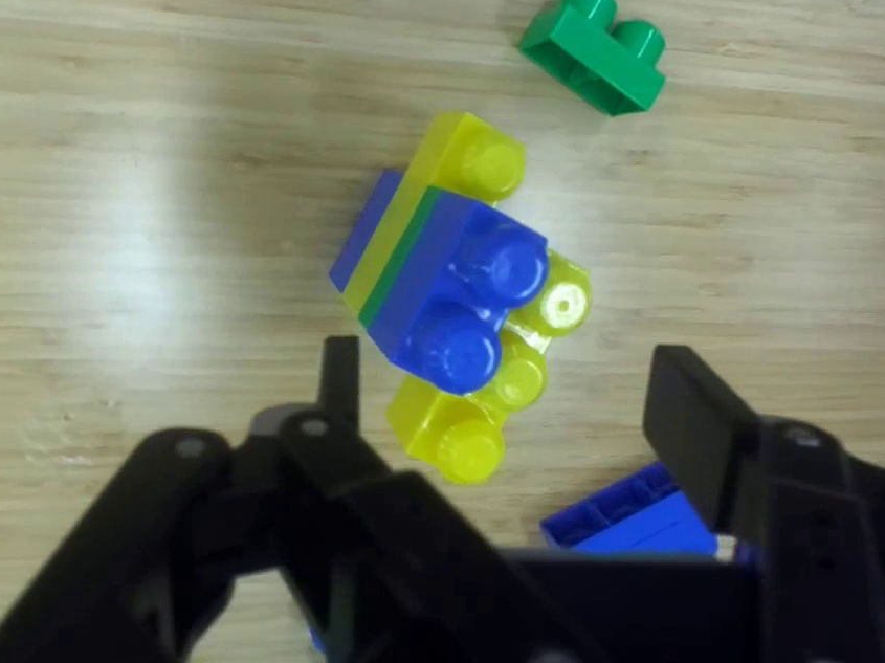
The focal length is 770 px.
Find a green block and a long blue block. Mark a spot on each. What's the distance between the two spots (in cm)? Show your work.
Green block: at (597, 57), depth ≈ 35.0 cm
Long blue block: at (471, 277), depth ≈ 25.6 cm
Offset across the image ≈ 12.3 cm
Depth offset = 35.0 - 25.6 = 9.4 cm
Total distance = √(offset across the image² + depth offset²) = √(12.3² + 9.4²) = 15.5 cm
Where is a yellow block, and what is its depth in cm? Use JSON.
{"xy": [466, 158], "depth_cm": 29.9}
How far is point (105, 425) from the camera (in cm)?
37.7
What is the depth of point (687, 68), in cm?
39.4
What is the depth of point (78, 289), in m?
0.359
